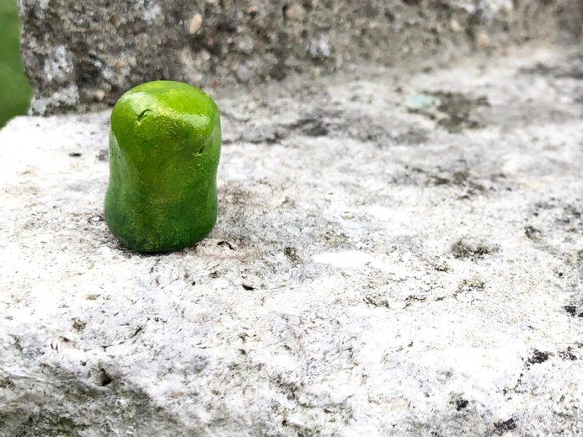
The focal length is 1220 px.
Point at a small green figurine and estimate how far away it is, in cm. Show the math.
Location: (163, 167)
Edge pixels: (154, 253), (169, 81)
Apparent span = sqrt((169 - 154)^2 + (253 - 81)^2) = 173 px
Actual span: about 4.4 cm
Depth = focal length * actual span / apparent span = 1220 * 4.4 / 173 = 31.0 cm
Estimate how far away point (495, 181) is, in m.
0.369
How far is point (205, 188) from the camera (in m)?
0.319
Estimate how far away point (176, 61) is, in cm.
40.4
